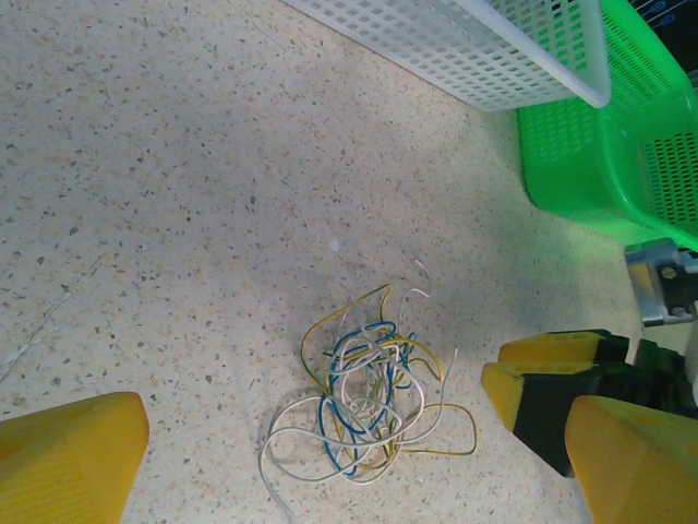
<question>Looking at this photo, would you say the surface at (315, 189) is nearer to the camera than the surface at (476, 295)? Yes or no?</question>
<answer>Yes</answer>
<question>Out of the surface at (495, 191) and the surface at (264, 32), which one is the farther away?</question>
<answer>surface at (495, 191)</answer>
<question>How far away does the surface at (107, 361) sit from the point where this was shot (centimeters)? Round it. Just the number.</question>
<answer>19</answer>
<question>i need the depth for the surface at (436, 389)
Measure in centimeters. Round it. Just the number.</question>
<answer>32</answer>
